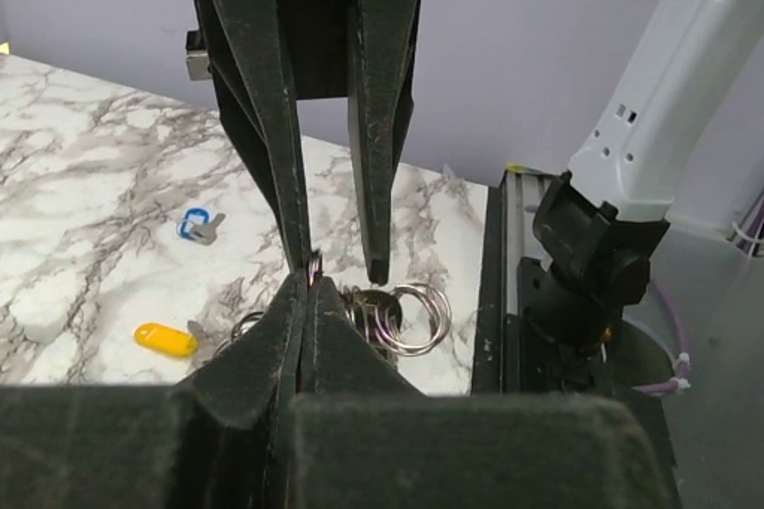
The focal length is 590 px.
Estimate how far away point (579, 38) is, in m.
0.67
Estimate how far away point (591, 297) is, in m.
0.46
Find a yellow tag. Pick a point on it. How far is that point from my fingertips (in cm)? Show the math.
Where the fingertips would meet: at (310, 291), depth ≈ 14.9 cm
Yellow tag: at (154, 336), depth ≈ 43.4 cm
Ahead = object depth - fingertip depth = 43.4 - 14.9 = 28.5 cm
Right of the fingertips ≈ -12.8 cm
Down from the fingertips ≈ 7.0 cm
Distance = √(ahead² + right² + down²) = √(28.5² + (-12.8)² + 7.0²) = 32.0 cm
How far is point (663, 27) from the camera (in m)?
0.36
